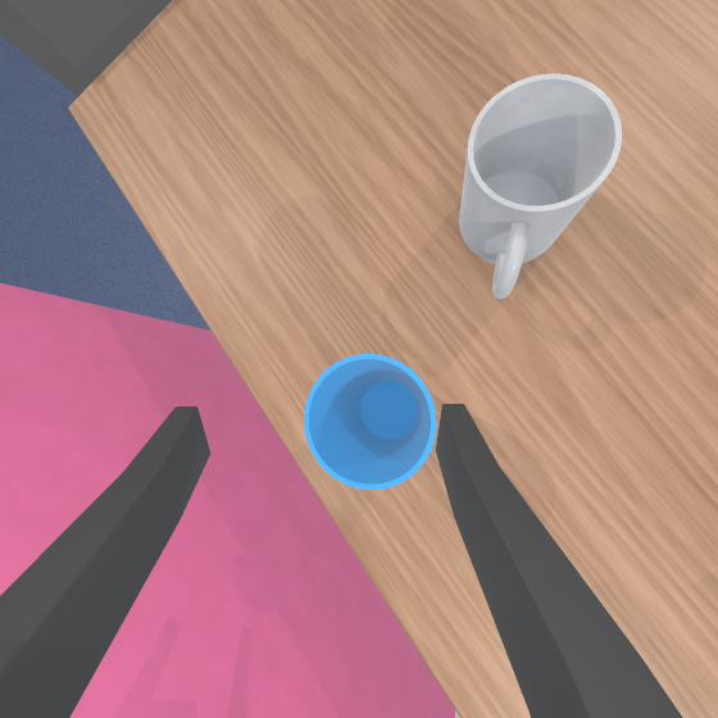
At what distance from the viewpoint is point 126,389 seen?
0.584 metres

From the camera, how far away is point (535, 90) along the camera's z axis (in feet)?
0.655

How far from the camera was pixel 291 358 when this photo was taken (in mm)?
310

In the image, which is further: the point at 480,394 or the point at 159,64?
the point at 159,64

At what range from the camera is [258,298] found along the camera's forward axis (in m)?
0.320

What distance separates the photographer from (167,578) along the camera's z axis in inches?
17.33

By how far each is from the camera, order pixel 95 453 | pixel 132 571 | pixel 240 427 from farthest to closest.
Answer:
pixel 240 427
pixel 95 453
pixel 132 571

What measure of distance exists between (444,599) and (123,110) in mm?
536

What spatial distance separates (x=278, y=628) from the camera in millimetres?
533

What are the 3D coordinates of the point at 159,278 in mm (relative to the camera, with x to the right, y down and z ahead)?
(-694, -279, 1259)

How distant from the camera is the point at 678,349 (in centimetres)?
24.8

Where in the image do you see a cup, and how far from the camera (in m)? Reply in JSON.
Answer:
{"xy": [369, 422], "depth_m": 0.287}

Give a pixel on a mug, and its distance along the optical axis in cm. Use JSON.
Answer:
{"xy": [534, 164], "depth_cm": 26.2}

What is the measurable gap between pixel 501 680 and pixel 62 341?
66.2 cm

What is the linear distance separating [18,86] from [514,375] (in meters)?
2.217

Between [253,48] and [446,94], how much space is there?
7.52 inches

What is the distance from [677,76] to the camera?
0.259m

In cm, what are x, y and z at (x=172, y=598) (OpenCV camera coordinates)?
(-22.2, 28.5, 43.1)

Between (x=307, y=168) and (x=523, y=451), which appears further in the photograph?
(x=307, y=168)
